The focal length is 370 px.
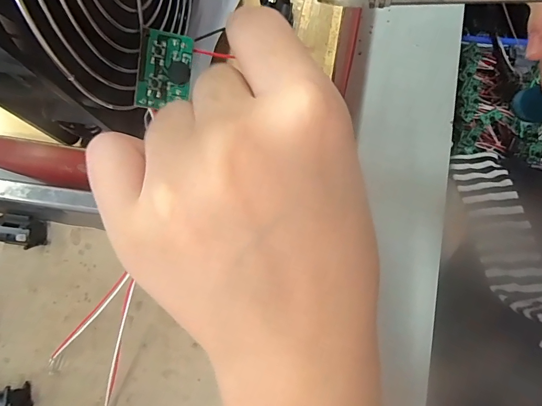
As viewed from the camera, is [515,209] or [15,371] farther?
[515,209]

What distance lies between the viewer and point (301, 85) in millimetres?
88

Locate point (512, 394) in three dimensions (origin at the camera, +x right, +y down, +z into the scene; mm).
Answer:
(231, 183, 351)

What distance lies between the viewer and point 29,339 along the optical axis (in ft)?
0.731

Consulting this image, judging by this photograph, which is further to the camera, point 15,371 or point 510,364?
point 510,364

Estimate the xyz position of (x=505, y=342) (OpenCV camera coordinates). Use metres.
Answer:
(0.234, 0.139, 0.365)

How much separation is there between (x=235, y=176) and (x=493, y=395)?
0.400 m

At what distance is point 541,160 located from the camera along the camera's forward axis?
33.6cm

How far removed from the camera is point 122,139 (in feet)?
0.378

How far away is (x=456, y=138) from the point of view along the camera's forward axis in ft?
1.183

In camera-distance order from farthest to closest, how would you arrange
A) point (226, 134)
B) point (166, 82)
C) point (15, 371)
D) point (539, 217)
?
point (539, 217), point (15, 371), point (166, 82), point (226, 134)

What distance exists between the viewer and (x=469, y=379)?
0.369m

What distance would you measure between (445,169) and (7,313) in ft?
0.901

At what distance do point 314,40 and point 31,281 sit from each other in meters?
0.212

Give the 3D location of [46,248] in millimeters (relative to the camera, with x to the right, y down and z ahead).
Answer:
(-136, 27, 237)

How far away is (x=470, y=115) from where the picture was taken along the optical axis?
35.7cm

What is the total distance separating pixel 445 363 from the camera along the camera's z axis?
1.249ft

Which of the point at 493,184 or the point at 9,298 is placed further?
the point at 493,184

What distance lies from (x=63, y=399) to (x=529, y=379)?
38.8 centimetres

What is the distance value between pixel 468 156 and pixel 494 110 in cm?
4.9

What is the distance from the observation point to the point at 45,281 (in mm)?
231

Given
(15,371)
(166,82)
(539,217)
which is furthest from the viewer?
(539,217)

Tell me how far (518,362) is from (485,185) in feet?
0.576
